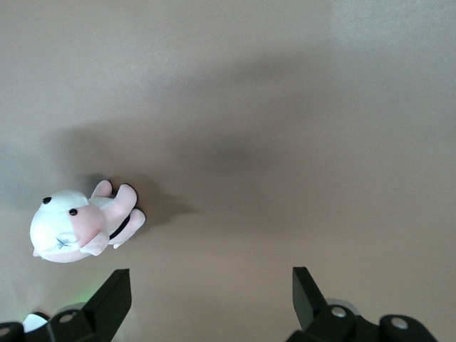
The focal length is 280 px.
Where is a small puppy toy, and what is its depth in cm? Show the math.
Position in the image: (75, 225)
Edge pixels: (30, 235), (137, 208)
Size in pixels = √((137 − 30)² + (235 − 208)²) = 110 px
Actual size ≈ 17.5 cm
Depth = focal length × actual size / size in pixels = 280 × 17.5 / 110 = 44.5 cm
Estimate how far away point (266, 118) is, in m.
0.383
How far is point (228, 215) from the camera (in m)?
0.477
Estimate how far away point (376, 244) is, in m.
0.406
